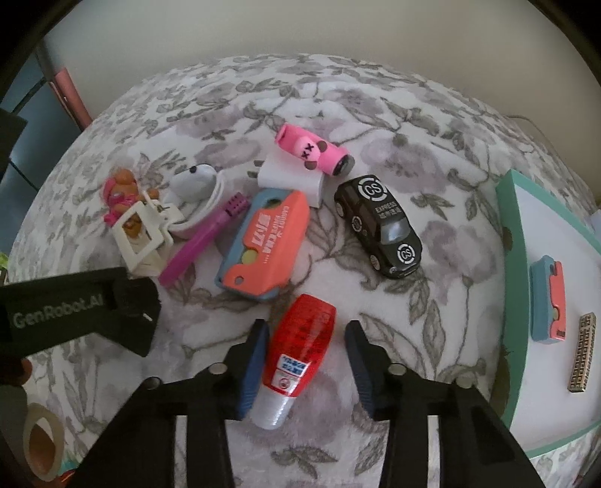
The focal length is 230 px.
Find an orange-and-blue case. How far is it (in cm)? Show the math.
Location: (267, 248)
Opposite edges: (238, 231), (298, 252)
Size in pixels = √((298 − 238)² + (252 − 231)²) = 64 px
Real size ≈ 3.7 cm
Distance from the camera = focal length × real size ÷ size in pixels = 230 × 3.7 ÷ 64 = 13.3 cm
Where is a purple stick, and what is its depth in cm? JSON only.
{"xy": [203, 240], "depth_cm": 13.3}
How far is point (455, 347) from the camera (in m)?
0.115
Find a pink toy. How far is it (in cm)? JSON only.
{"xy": [314, 150], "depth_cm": 11.9}
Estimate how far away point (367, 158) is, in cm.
17.3
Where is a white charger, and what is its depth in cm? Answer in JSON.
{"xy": [289, 178], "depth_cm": 13.8}
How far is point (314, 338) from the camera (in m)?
0.105
